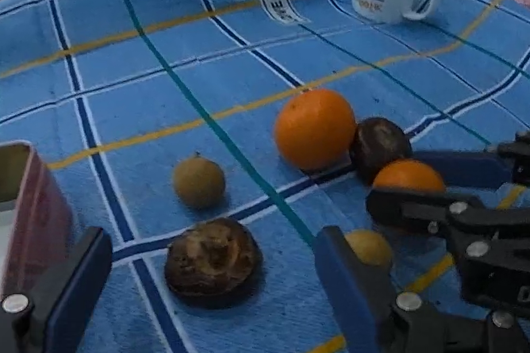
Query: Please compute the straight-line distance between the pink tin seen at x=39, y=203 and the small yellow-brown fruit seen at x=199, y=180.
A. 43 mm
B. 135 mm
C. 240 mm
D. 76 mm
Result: D
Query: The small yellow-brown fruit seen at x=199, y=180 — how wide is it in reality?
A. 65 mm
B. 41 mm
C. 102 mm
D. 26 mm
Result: D
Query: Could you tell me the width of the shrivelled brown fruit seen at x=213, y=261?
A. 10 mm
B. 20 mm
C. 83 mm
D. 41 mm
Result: D
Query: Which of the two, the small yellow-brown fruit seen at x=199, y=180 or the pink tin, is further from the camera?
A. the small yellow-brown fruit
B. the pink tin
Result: A
